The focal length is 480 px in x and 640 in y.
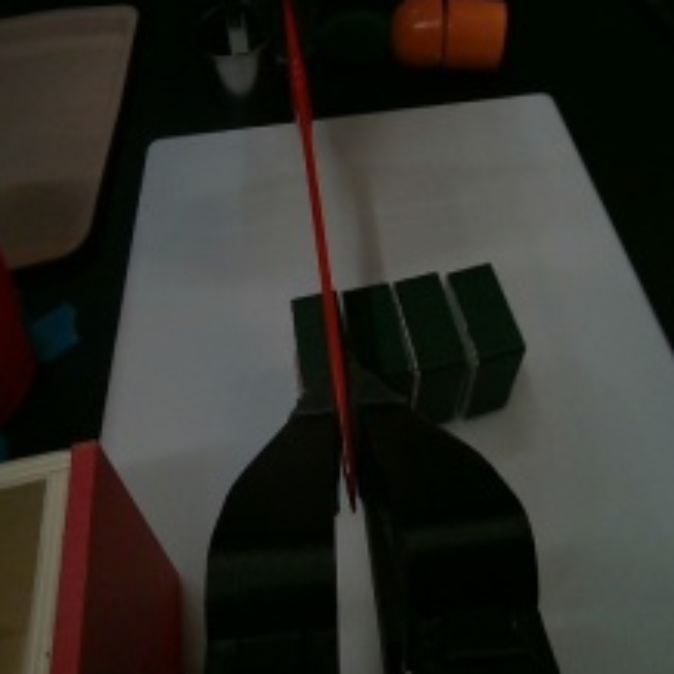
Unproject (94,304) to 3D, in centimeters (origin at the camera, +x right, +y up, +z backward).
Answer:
(-12.6, 1.3, -24.5)

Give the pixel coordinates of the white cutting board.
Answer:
[551,242]

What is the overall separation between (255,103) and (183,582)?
0.764 ft

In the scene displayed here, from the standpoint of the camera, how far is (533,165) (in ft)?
0.931

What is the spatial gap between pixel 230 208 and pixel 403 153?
0.353ft

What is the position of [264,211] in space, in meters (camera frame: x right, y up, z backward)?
(-0.042, 0.054, -0.271)

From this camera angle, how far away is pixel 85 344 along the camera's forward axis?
0.234 metres

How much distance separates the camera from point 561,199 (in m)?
0.270

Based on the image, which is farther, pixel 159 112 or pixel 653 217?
pixel 159 112

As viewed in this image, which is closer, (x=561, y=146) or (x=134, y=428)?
(x=134, y=428)

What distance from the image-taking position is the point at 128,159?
29.7 cm

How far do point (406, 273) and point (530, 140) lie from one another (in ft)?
0.380

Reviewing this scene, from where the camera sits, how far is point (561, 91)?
317 mm

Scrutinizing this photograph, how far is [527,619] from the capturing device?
0.072 meters

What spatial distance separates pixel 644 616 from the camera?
6.82 inches

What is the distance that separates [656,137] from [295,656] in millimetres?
330

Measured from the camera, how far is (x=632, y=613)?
17.4 cm

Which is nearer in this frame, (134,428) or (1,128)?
(134,428)
